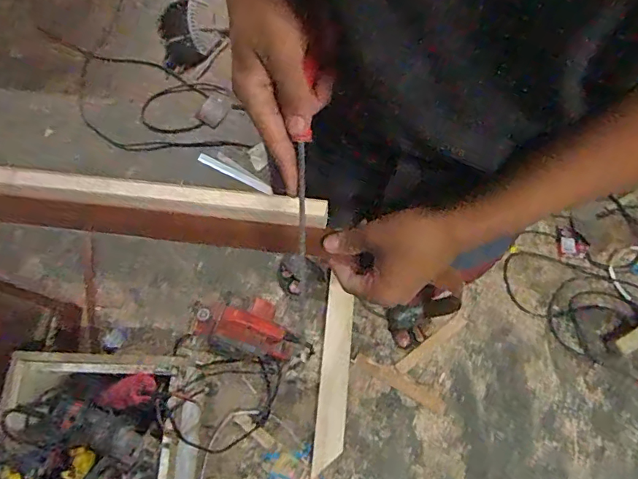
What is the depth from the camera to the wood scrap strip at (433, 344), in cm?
128.2
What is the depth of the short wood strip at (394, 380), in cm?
124.8
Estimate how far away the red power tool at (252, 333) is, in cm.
124.6
